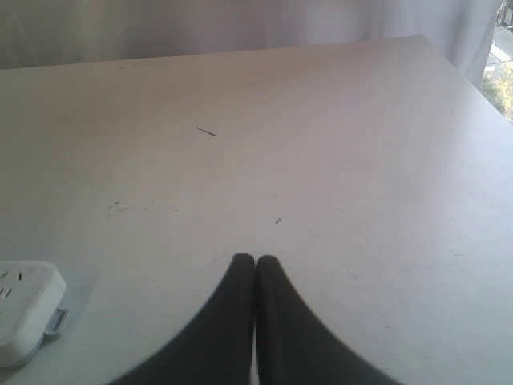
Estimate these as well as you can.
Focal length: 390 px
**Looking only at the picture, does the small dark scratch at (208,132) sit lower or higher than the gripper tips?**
In the picture, the small dark scratch at (208,132) appears higher than the gripper tips.

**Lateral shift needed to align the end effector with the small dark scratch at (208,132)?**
From here, 50mm left.

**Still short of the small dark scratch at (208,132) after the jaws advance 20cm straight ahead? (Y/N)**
Y

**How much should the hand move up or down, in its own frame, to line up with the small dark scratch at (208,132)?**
Shift 43mm down.

